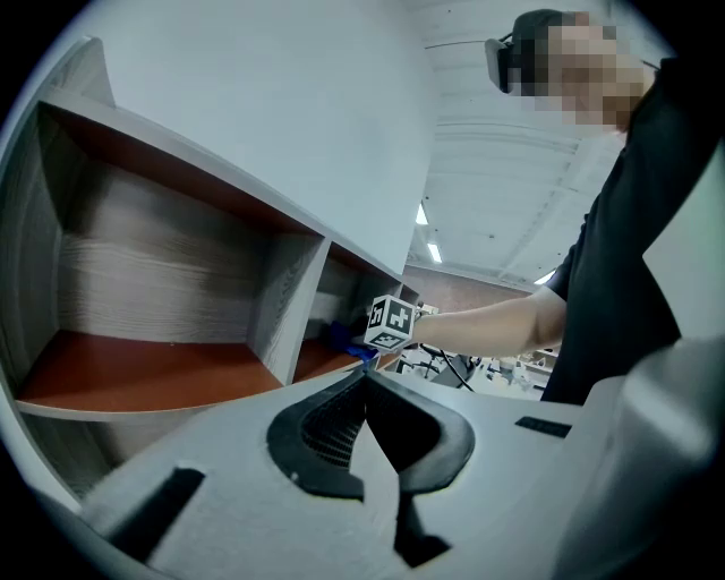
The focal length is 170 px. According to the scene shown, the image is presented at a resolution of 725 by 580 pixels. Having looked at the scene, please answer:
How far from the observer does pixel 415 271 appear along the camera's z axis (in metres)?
5.68

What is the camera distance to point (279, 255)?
9.82 inches

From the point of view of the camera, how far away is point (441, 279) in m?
5.27

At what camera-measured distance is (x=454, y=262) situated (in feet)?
15.68

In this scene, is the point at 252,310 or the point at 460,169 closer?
the point at 252,310

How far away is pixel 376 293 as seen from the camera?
1.659ft

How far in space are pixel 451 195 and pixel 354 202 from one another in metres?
2.63

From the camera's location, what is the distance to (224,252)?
216 mm

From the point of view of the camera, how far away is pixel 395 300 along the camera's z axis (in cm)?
30.5

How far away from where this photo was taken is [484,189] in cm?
189.0

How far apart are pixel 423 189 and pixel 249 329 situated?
3.340 ft

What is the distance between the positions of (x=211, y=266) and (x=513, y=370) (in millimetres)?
5447

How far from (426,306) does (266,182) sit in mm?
5562

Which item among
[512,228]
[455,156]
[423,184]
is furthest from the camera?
[512,228]

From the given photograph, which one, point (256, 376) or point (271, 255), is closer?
point (256, 376)

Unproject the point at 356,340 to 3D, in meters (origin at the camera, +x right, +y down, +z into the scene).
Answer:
(-0.016, 0.126, 0.395)

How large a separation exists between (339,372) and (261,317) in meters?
0.18

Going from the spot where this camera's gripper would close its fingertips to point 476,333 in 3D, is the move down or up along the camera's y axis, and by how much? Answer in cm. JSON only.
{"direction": "down", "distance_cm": 3.5}

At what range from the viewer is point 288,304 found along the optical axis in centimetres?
21.9

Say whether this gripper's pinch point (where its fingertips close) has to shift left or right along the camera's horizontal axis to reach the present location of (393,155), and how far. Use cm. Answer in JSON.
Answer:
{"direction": "right", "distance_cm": 10.4}

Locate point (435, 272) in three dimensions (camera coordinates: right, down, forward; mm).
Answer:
(2398, -495, 5384)

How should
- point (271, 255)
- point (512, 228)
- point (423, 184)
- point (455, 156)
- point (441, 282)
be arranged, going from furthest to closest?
point (441, 282) → point (512, 228) → point (455, 156) → point (423, 184) → point (271, 255)

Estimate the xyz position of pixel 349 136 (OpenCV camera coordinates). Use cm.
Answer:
(-3.4, -37.7, 34.3)

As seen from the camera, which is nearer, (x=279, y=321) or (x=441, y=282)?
(x=279, y=321)

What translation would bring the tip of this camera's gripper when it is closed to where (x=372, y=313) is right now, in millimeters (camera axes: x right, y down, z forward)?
(10, -2, 228)

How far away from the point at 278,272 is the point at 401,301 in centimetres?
21.6

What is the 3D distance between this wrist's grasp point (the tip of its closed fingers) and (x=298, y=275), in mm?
158
